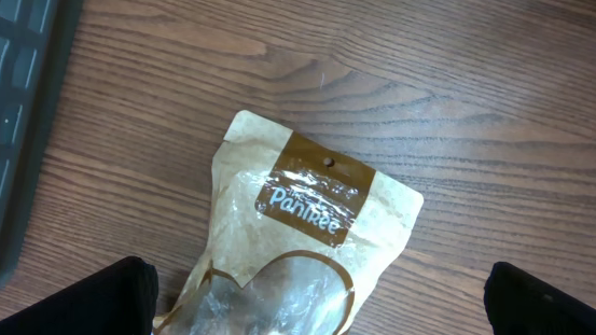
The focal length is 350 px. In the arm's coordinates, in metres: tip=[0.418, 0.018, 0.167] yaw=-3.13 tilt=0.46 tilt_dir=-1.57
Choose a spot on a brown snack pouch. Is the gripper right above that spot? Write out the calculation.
Brown snack pouch: pixel (314, 215)
Spot straight below the gripper: (314, 202)
Offset right in the picture ~ -0.001 m
Offset up in the picture ~ -0.009 m
Picture right, in the arm's axes = (cos(yaw), sin(yaw)) = (cos(-3.13), sin(-3.13)) = (-1.000, -0.012)
Picture up, in the arm's axes = (-sin(yaw), cos(yaw)) = (0.012, -1.000)
Move = offset right * picture right + offset up * picture up = -0.001 * (-1.000, -0.012) + (-0.009) * (0.012, -1.000) = (0.001, 0.009) m
Target = tip + move = (0.418, 0.018) + (0.001, 0.009) = (0.419, 0.027) m
Distance to move = sqrt(0.001**2 + 0.009**2) = 0.009 m
Lined up (within 0.02 m)? 0.009 < 0.02, so yes
